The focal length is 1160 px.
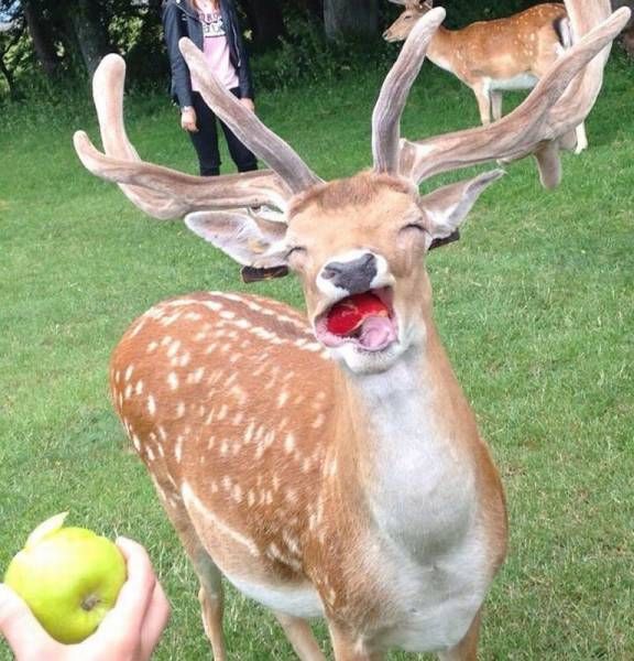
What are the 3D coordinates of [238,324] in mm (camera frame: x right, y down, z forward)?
(-257, -20, 3811)

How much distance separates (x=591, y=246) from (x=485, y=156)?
4.63 metres

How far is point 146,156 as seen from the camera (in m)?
14.5

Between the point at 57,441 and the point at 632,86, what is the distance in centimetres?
873

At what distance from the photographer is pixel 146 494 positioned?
5.02 meters

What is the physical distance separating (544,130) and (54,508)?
3.03 metres

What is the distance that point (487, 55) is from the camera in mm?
11922

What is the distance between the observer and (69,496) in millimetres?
5148

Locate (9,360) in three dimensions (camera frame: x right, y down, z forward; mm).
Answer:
(-1926, 190, 7293)

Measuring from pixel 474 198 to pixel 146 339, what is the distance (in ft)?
4.90

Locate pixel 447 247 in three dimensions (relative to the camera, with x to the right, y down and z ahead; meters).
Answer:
(0.89, -0.57, 7.95)

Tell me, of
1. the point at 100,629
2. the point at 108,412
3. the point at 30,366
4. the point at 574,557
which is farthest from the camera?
the point at 30,366

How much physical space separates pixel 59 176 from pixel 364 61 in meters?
5.28

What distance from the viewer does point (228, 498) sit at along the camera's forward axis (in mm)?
3410

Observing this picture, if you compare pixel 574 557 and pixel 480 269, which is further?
pixel 480 269

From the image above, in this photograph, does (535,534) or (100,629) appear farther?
(535,534)

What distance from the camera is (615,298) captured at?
6.24m

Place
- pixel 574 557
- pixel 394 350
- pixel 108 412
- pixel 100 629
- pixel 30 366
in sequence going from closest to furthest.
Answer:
1. pixel 100 629
2. pixel 394 350
3. pixel 574 557
4. pixel 108 412
5. pixel 30 366

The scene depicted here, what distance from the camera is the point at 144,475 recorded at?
522cm

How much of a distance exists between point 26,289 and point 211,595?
5.67 meters

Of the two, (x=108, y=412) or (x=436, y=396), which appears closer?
(x=436, y=396)

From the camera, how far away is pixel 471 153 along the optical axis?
2.81 m

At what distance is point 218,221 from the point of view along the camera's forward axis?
286cm
